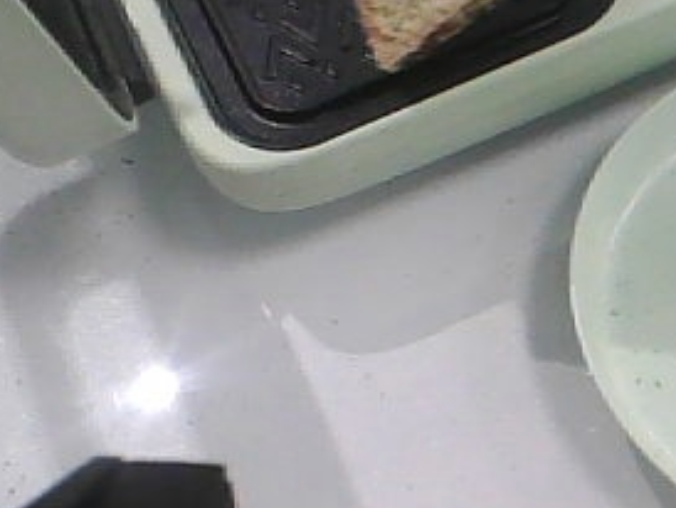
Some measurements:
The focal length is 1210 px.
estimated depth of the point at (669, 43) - 0.388 m
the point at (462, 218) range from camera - 0.408 m
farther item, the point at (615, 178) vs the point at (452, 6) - the point at (615, 178)
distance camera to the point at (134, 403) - 0.392 m
